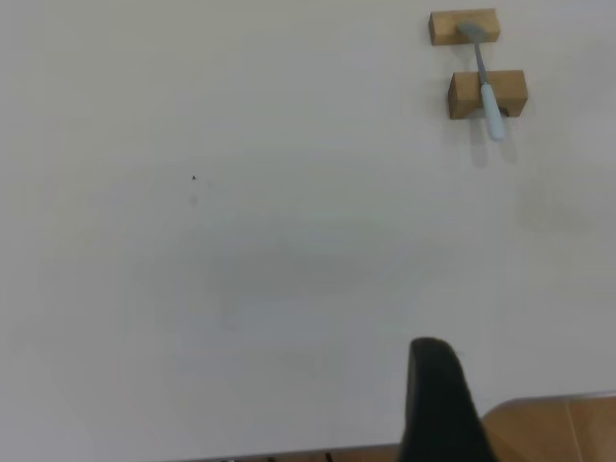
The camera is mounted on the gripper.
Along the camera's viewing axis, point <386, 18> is 62.4 cm out.
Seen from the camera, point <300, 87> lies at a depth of 59.1 cm.
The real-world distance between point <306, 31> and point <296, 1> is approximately 4.1 cm.
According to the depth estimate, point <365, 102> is 57.9 cm from the camera.
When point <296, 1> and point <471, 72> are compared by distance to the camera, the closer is point <471, 72>.
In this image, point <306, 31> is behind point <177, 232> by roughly 9.4 cm.
